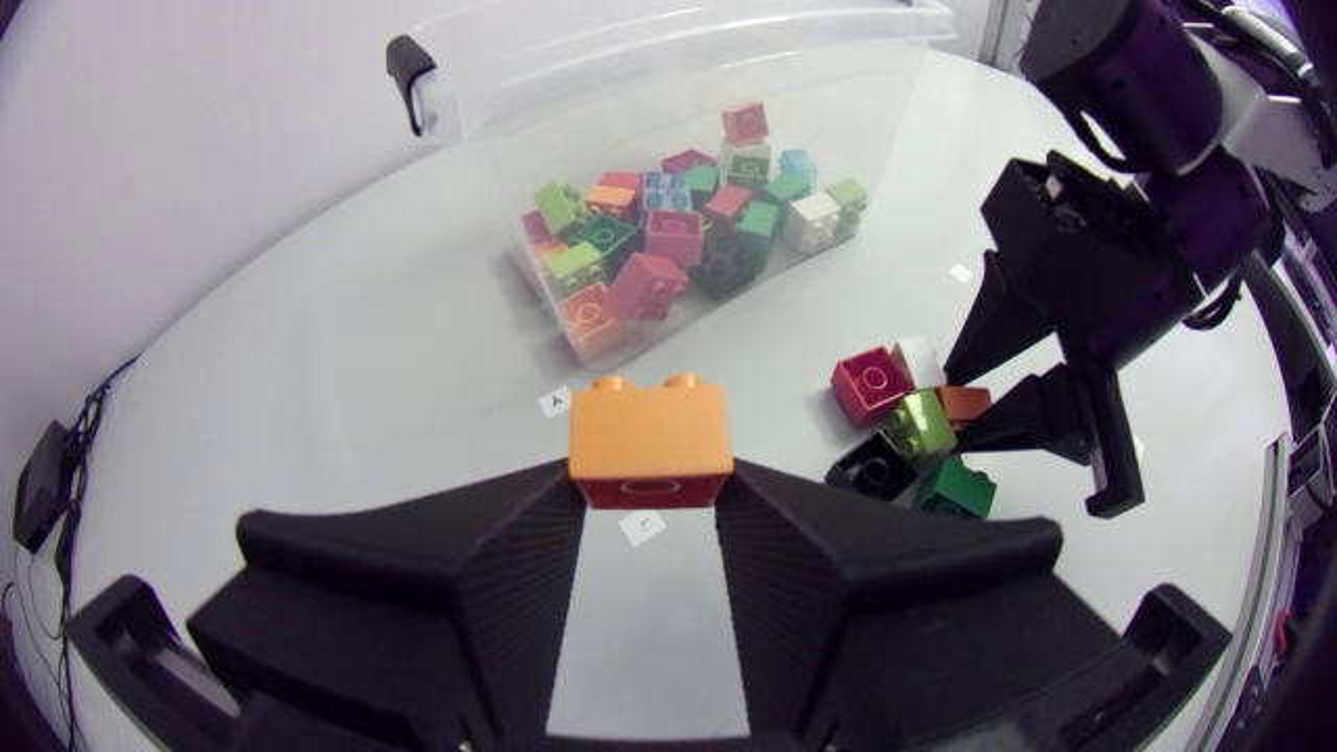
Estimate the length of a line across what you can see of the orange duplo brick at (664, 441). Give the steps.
True size ≈ 3.1 cm
Opposite edges: (569, 441), (728, 441)
Apparent size = 728 - 569 = 159 px
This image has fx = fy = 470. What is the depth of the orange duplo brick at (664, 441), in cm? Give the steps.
Depth = focal length × true size / apparent size = 470 × 3.1 / 159 = 9.2 cm
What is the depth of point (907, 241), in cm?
31.6
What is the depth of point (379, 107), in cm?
40.4
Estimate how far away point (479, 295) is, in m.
0.315
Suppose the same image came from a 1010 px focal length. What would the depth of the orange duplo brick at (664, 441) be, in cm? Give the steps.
Depth = focal length × true size / apparent size = 1010 × 3.1 / 159 = 19.7 cm
